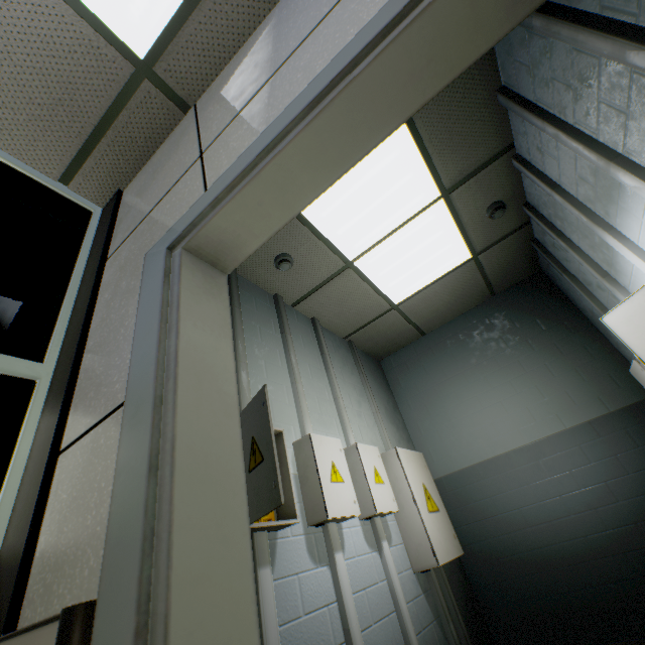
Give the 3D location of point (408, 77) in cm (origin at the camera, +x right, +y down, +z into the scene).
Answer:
(23, -67, 88)

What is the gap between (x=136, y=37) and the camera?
1565mm

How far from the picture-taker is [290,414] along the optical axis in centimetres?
237

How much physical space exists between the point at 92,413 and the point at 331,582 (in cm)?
162

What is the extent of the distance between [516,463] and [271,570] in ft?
9.68

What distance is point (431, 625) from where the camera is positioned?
236 cm

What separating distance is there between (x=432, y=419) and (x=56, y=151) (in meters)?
4.25

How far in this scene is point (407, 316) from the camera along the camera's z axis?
4070 millimetres

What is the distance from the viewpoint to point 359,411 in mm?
3318

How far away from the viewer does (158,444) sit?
74 cm

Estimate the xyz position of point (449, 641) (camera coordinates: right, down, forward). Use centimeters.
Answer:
(95, 239, 241)

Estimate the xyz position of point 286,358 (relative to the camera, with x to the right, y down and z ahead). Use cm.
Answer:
(-30, 30, 272)

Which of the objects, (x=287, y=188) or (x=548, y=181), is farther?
(x=548, y=181)

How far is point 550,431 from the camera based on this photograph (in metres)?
3.31

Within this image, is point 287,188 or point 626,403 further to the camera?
point 626,403

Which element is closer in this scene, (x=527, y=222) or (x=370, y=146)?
(x=370, y=146)

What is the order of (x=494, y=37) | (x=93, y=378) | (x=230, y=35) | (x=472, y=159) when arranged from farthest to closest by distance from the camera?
(x=472, y=159), (x=230, y=35), (x=93, y=378), (x=494, y=37)

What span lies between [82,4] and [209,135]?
0.82 meters

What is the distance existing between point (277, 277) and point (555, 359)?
311 cm

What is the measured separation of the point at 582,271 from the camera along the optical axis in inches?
112

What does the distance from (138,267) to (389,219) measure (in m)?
2.08

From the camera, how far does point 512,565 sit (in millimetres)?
3100

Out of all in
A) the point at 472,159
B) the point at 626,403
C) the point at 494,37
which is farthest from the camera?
the point at 626,403
